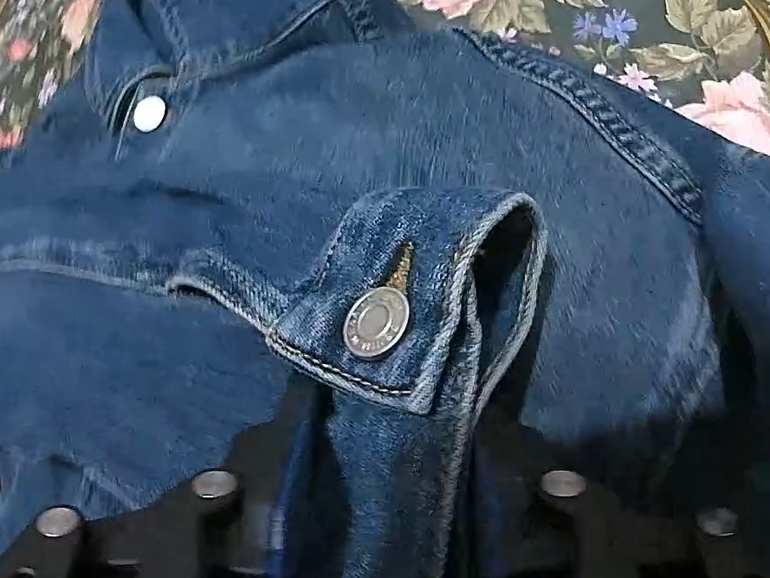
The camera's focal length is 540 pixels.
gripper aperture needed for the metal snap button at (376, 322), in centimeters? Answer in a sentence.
The metal snap button at (376, 322) has a width of 1.7 cm.
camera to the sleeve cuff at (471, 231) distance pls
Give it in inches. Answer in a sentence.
The sleeve cuff at (471, 231) has a depth from the camera of 4.3 in.
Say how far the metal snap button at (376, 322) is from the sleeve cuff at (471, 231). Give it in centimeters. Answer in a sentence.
Between the metal snap button at (376, 322) and the sleeve cuff at (471, 231), the distance is 2.7 cm.
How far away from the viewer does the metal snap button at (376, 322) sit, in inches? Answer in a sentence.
The metal snap button at (376, 322) lies at roughly 4.4 in from the camera.
